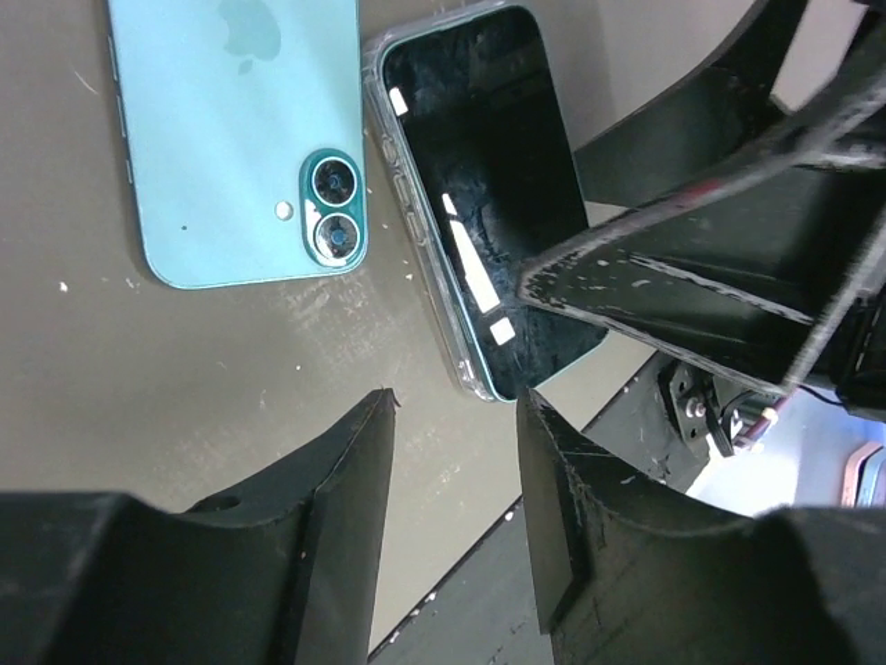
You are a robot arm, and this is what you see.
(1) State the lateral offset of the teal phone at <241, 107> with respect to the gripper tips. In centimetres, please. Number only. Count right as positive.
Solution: -6.3
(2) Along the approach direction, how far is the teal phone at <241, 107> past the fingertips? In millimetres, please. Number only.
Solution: 71
